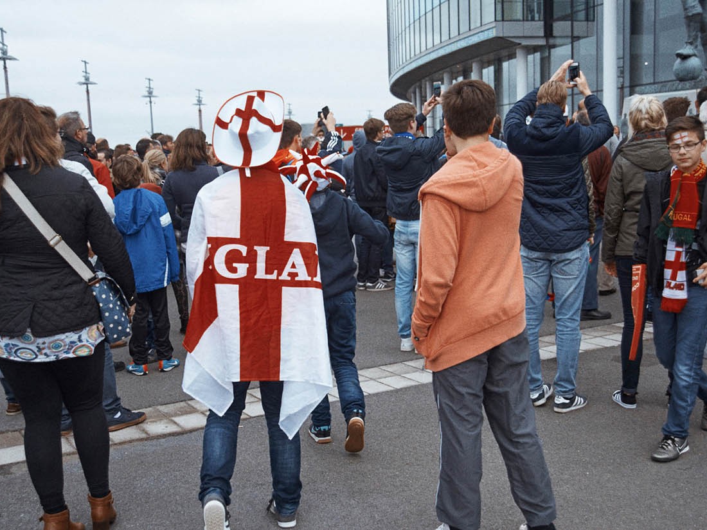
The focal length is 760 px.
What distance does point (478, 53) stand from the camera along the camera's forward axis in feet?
112

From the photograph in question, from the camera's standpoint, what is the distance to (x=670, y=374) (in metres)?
4.31

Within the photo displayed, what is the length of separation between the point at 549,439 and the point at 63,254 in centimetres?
299

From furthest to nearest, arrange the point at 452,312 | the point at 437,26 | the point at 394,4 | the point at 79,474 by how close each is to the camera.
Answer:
the point at 394,4
the point at 437,26
the point at 79,474
the point at 452,312

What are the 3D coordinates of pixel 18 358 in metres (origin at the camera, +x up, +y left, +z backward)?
(-0.40, 1.43, -3.20)

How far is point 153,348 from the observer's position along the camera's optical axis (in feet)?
22.8

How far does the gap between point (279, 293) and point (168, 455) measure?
170cm

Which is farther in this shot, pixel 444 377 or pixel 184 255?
pixel 184 255

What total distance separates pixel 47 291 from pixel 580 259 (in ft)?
10.7

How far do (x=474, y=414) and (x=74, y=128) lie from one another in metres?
4.07

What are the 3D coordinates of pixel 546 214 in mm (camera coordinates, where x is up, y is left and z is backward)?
(321, -1235, -4859)

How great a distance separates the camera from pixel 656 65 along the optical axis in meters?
24.3

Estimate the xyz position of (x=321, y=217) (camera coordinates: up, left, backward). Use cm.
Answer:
(27, 18, -423)

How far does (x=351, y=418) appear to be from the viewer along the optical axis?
4379 mm

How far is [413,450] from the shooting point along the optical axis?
4489mm

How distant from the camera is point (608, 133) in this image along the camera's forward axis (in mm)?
4747

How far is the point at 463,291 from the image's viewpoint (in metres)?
3.02

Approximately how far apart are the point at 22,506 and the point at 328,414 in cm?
178

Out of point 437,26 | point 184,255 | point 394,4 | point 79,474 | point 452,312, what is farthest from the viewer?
point 394,4

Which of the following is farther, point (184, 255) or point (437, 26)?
point (437, 26)

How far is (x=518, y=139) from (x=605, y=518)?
2.33 meters

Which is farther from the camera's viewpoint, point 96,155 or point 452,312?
point 96,155

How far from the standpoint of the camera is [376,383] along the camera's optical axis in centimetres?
587
